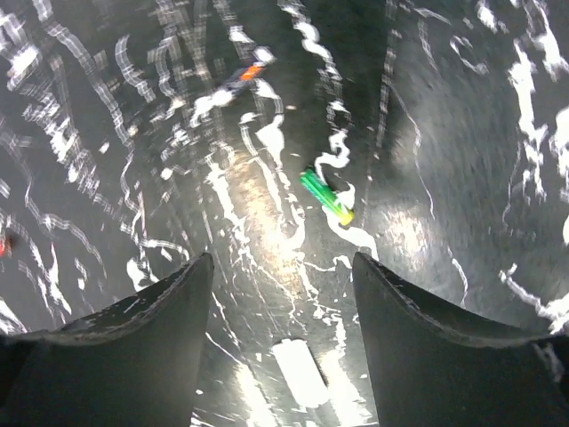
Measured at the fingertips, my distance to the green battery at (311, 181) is 0.085 m.
